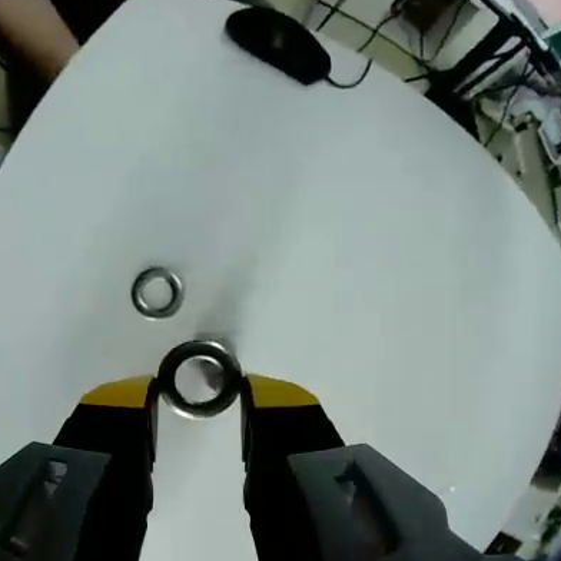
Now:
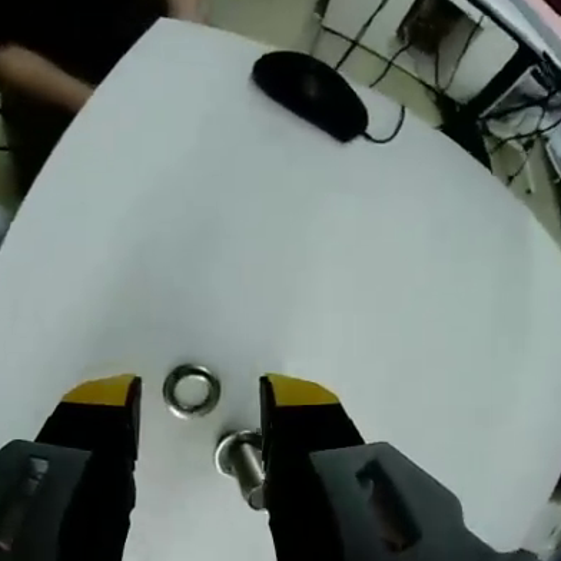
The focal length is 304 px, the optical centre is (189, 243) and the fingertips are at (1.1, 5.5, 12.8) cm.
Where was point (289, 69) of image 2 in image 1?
[259, 23]
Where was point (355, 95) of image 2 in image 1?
[318, 43]
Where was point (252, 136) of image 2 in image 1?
[222, 79]
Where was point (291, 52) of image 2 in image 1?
[261, 7]
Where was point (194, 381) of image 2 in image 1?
[161, 285]
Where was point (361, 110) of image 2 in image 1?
[324, 57]
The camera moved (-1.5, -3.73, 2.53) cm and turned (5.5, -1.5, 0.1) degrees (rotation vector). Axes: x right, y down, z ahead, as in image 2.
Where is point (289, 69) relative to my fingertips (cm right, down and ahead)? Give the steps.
Same point in image 1: (259, 23)
Lens distortion: too large to triangulate
Estimated depth ≈ 21.9 cm
Right of the camera ≈ 8.5 cm
Down from the camera ≈ -14.9 cm
From the fingertips = (right, down, depth) - fingertips = (8.5, -14.9, 21.9) - (1.1, 5.5, 12.8) = (7.4, -20.4, 9.1) cm
Would closing now pinch that exact spot? no
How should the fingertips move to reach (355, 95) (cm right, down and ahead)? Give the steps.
Same point in image 1: (318, 43)
Lens distortion: too large to triangulate
Estimated depth ≈ 21.9 cm
Right of the camera ≈ 14.8 cm
Down from the camera ≈ -13.3 cm
From the fingertips = (right, down, depth) - fingertips = (14.8, -13.3, 21.9) - (1.1, 5.5, 12.8) = (13.7, -18.8, 9.1) cm
Would closing now pinch that exact spot? no
